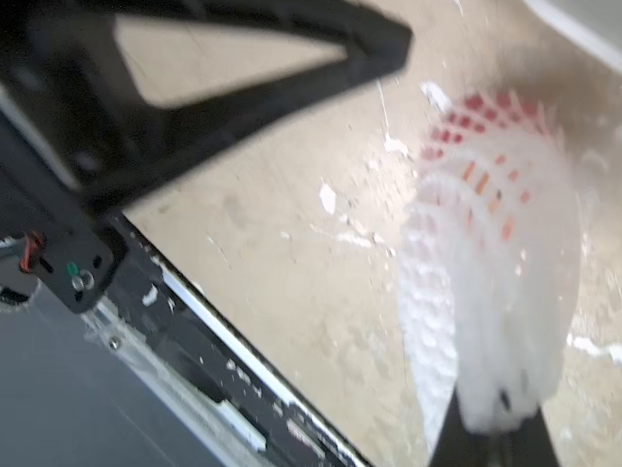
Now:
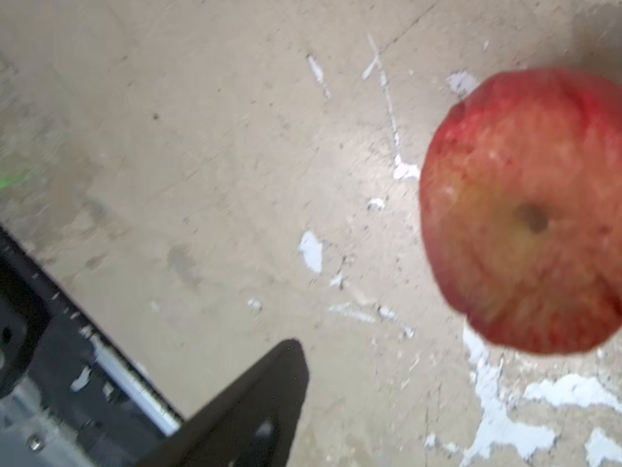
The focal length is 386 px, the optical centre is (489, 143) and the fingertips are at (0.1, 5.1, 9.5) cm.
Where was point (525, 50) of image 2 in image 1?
[468, 70]
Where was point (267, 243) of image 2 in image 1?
[296, 193]
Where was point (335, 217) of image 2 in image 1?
[344, 174]
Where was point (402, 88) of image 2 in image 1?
[391, 90]
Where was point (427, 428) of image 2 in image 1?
[403, 318]
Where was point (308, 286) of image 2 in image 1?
[325, 222]
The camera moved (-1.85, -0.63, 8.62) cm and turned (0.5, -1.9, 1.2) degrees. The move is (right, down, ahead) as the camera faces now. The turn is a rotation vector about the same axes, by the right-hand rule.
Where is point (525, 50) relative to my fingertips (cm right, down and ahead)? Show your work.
Match in image 1: (468, 70)
Lens distortion: small
With the camera's turn undone = (468, 70) rotated by (-0.5, 1.9, -1.2) degrees = (479, 74)
Shift in x = 479 - 525 = -46 px
Pixels from centre = 479 - 489 = -10 px
Depth = (focal length × move right - pixels from centre × move ahead) / shift = (386 × (-1.85) - (-10) × 8.62) / (-46) = (-714.1 - (-86.2)) / (-46) = -627.9 / (-46) = 13.7 cm
Right of the camera ≈ 1.3 cm
Down from the camera ≈ -3.1 cm
Offset = (right, down, depth) - fingertips = (1.3, -3.1, 13.7) - (0.1, 5.1, 9.5) = (1.2, -8.2, 4.2) cm
Between the fingers? no
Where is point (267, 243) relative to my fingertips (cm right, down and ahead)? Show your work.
Match in image 1: (296, 193)
Lens distortion: small
With the camera's turn undone = (296, 193) rotated by (-0.5, 1.9, -1.2) degrees = (313, 199)
Shift in x = 313 - 267 = 46 px
Pixels from centre = 313 - 489 = -176 px
Depth = (focal length × move right - pixels from centre × move ahead) / shift = (386 × (-1.85) - (-176) × 8.62) / 46 = (-714.1 - (-1517.12)) / 46 = 803.02 / 46 = 17.5 cm
Right of the camera ≈ -10.1 cm
Down from the camera ≈ 4.2 cm
Offset = (right, down, depth) - fingertips = (-10.1, 4.2, 17.5) - (0.1, 5.1, 9.5) = (-10.2, -0.9, 8.0) cm
Between the fingers? no
